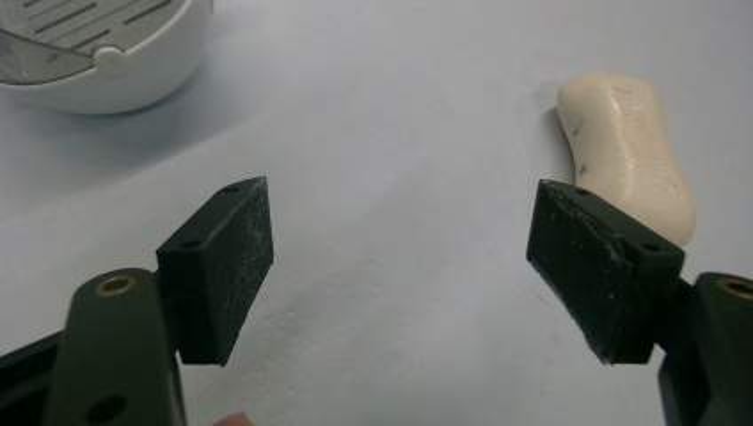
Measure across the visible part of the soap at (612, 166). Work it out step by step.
True size ≈ 4.3 cm
Opposite edges: (576, 179), (670, 147)
Apparent size = √((670 − 576)² + (179 − 147)²) = 99 px
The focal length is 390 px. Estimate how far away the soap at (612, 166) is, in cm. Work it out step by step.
Distance from the camera = focal length × true size / apparent size = 390 × 4.3 / 99 = 16.9 cm
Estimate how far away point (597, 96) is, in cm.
18.3
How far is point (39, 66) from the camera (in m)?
0.128
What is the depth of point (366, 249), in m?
0.163
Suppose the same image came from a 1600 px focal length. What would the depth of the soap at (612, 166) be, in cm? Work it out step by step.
Distance from the camera = focal length × true size / apparent size = 1600 × 4.3 / 99 = 69.5 cm
